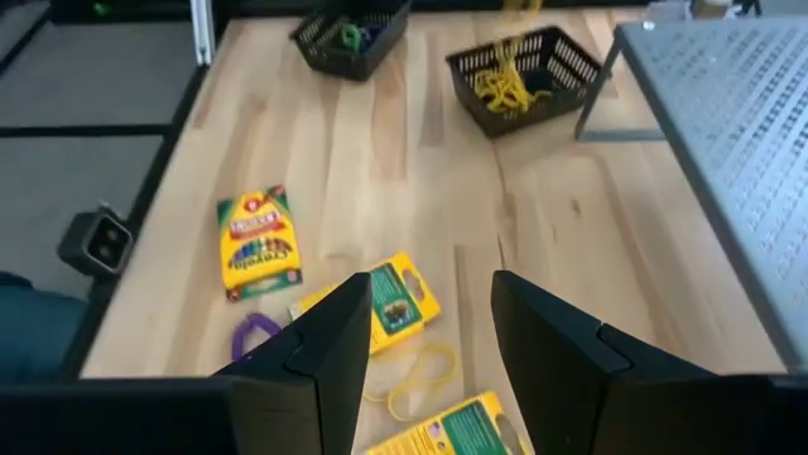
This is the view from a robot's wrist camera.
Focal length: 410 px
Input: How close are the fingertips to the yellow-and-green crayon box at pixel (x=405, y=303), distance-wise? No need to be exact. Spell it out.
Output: ten inches
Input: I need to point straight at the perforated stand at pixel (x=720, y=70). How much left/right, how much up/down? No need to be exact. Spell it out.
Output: right nine inches, up two inches
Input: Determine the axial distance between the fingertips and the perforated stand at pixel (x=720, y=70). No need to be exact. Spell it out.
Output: ten inches
